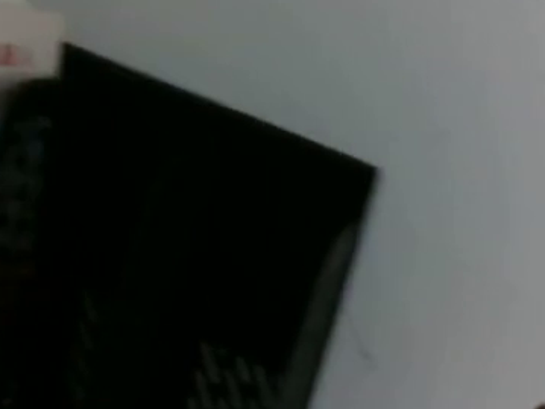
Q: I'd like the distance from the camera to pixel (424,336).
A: Approx. 47.3 centimeters
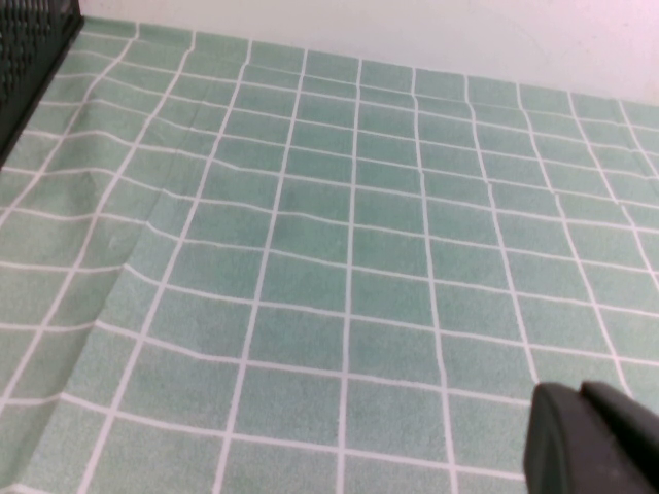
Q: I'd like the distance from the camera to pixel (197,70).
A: Approx. 47.5 centimeters
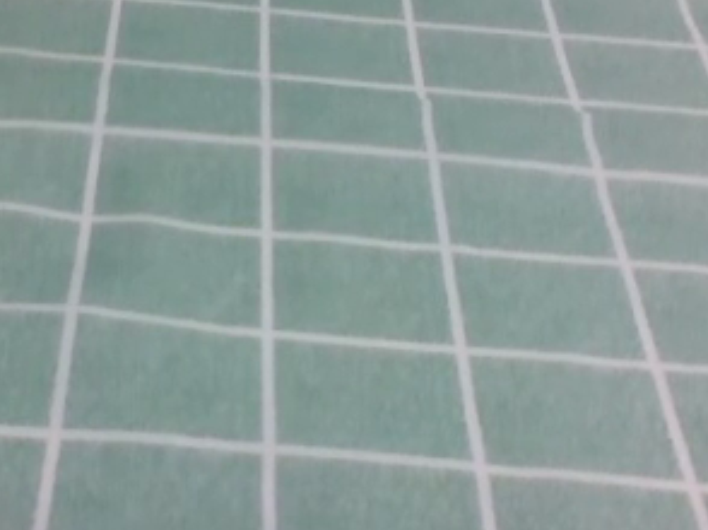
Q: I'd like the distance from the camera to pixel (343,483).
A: Approx. 31.3 centimeters
